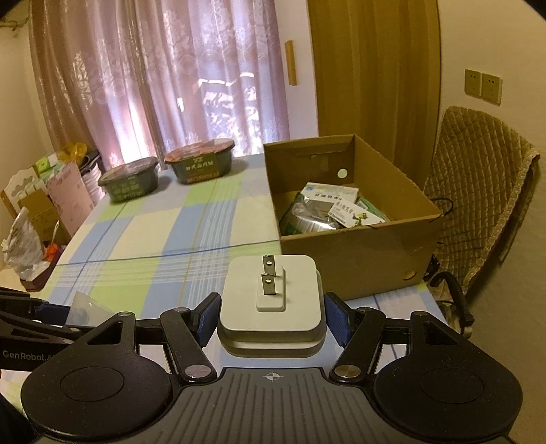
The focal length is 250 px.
Query: What's the range from the camera to the silvery foil pouch at (306,218)? Tell me briefly.
Result: 354 mm or so.
Query: Tell me the distance from the camera to the white plug adapter at (271,301). Tell me briefly.
Result: The white plug adapter at (271,301) sits about 120 mm away.
Query: whats closer to the camera the spot at pixel (153,79) or the spot at pixel (335,426)
Tell me briefly.
Result: The spot at pixel (335,426) is closer.
